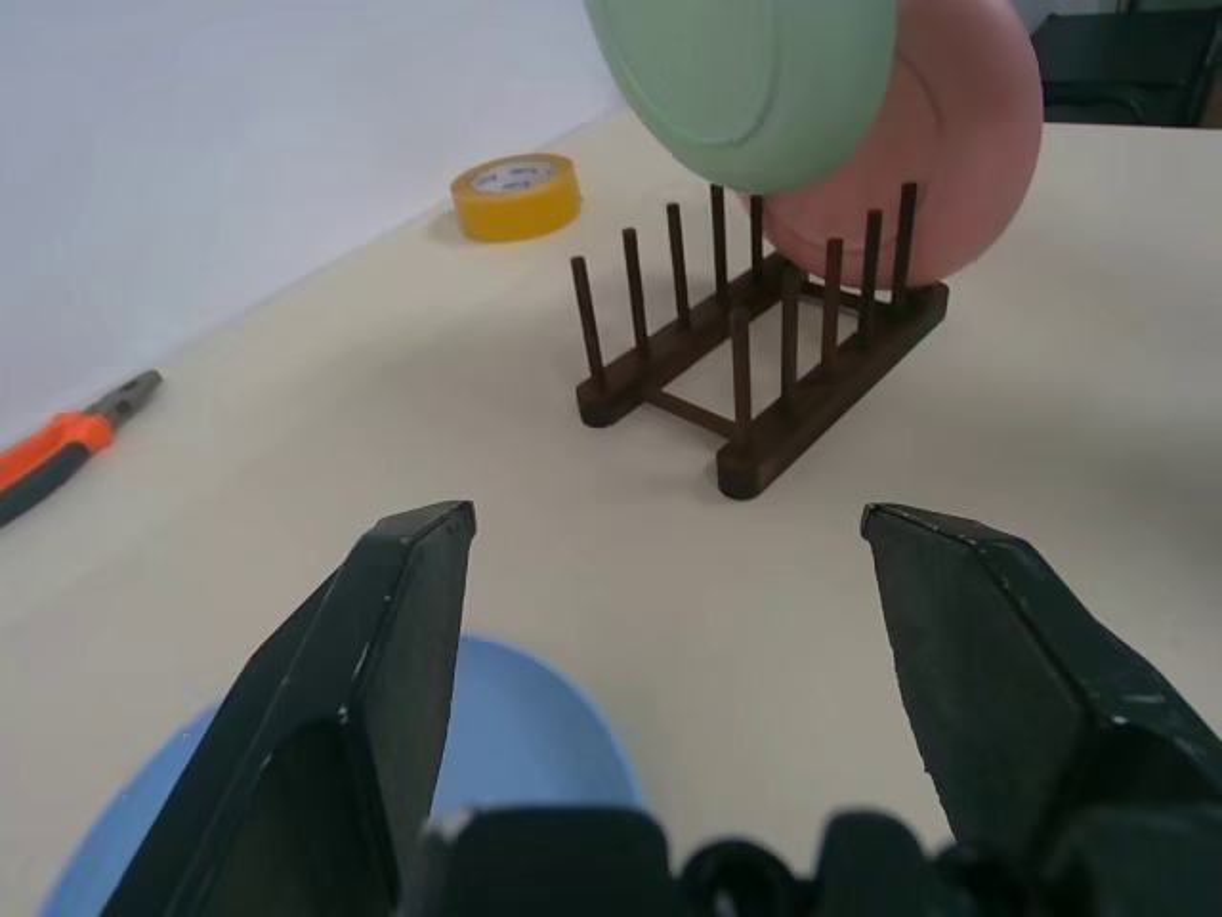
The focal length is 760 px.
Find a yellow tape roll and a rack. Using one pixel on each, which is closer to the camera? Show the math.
Yellow tape roll: pixel (512, 195), depth: about 59.6 cm
Rack: pixel (789, 354), depth: about 34.6 cm
Comparison: 34.6 < 59.6
Closer: rack
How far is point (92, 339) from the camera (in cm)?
51.7
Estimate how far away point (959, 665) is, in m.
0.079
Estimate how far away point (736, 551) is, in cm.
32.3
